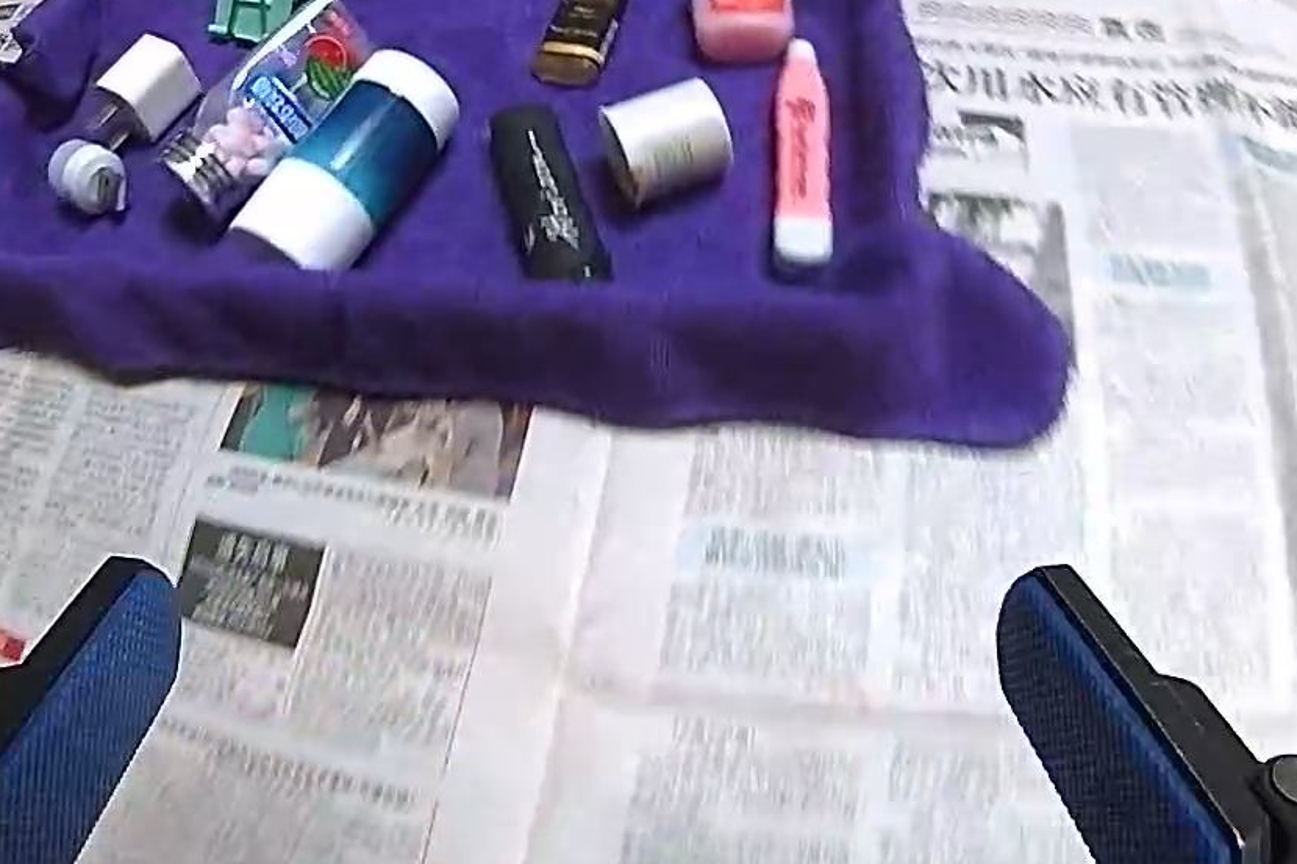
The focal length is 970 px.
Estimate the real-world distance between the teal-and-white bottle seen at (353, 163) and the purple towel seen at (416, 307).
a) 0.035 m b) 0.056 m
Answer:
b) 0.056 m
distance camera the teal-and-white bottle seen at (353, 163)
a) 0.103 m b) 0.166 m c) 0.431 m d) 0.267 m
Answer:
d) 0.267 m
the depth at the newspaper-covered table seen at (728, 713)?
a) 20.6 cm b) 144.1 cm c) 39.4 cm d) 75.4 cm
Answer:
a) 20.6 cm
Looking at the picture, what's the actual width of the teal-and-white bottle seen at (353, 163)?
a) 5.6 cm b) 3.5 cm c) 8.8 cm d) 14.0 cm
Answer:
b) 3.5 cm
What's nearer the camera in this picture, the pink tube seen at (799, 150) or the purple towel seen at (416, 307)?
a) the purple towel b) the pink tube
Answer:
a) the purple towel
